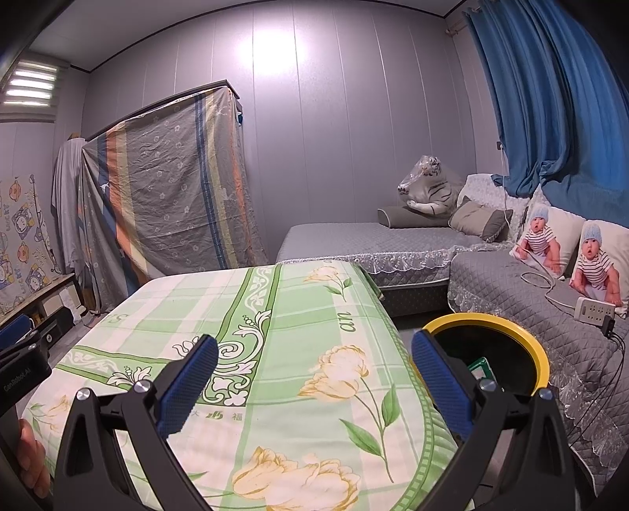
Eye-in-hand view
Can you tell how much farther the camera is from the spot at <311, 155> than from the spot at <449, 241> (cm)? Format: JSON Answer: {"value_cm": 55}
What depth would a depth sensor at the camera report for the spot at <338, 171> (cm)? Format: JSON Answer: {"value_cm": 195}
depth from camera for the spot at <195, 112>
(in cm) Format: JSON Answer: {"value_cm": 125}
Say how much deeper the spot at <326, 323> sits than the spot at <438, 386>. (in cm) Format: JSON Answer: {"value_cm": 33}
